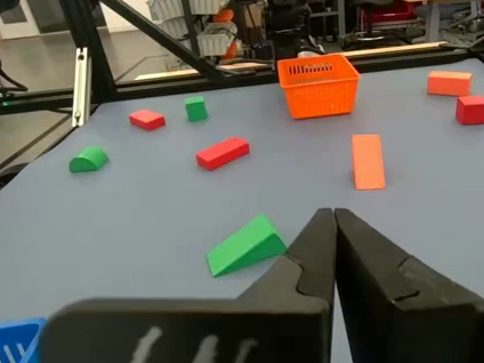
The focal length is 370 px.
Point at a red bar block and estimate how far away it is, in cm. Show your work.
Position in the image: (230, 150)
Opposite edges: (198, 164), (247, 141)
Apparent span = sqrt((247 - 198)**2 + (164 - 141)**2) = 54 px
Actual span ~ 6.5 cm
Depth = focal length * actual span / apparent span = 370 * 6.5 / 54 = 44.5 cm
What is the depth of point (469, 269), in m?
0.273
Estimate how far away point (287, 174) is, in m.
0.414
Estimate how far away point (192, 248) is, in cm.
32.2
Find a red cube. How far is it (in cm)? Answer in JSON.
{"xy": [473, 105], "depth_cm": 45.9}
